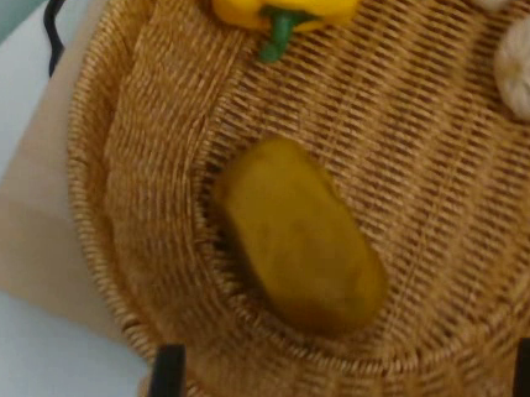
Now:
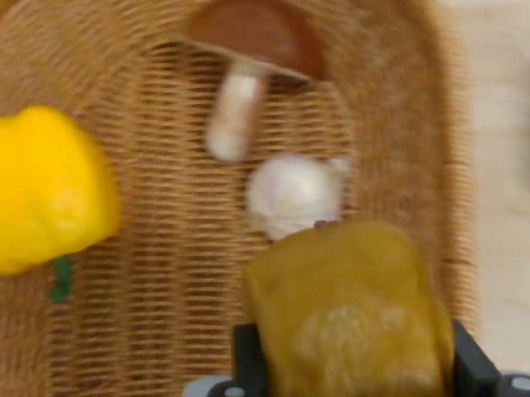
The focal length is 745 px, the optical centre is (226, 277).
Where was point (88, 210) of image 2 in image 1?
out of view
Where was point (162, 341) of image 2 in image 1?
[340, 160]
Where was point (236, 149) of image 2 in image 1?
out of view
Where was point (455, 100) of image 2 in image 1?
out of view
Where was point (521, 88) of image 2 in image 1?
out of view
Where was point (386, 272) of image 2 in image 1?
out of view
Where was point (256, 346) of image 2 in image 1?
moved
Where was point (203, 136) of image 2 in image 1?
out of view
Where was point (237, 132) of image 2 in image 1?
out of view
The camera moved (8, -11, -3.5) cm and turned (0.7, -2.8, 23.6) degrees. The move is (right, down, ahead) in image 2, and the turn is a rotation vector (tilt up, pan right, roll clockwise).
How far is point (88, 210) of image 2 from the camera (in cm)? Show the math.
In image 1: out of view, so can't triangulate
Depth ≈ 35.9 cm
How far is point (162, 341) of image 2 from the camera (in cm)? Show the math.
In image 1: (340, 160)
Lens distortion: small
With the camera's turn undone = (340, 160) rotated by (-0.7, 2.8, -23.6) degrees = (321, 125)
Disparity in y = 125 - 341 = -216 px
Pixels from centre = 125 - 277 = -152 px
Depth = (focal length * move down - pixels from centre * move ahead) / disparity = (745 * (-11) - (-152) * (-3.5)) / (-216) = (-8195 - 532) / (-216) = -8727 / (-216) = 40.4 cm
